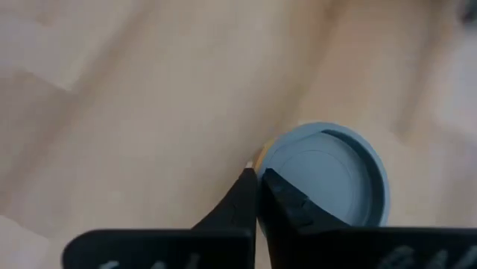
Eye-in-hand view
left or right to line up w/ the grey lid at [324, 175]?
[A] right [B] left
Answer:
[A]
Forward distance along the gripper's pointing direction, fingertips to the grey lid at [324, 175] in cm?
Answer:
0.8cm.
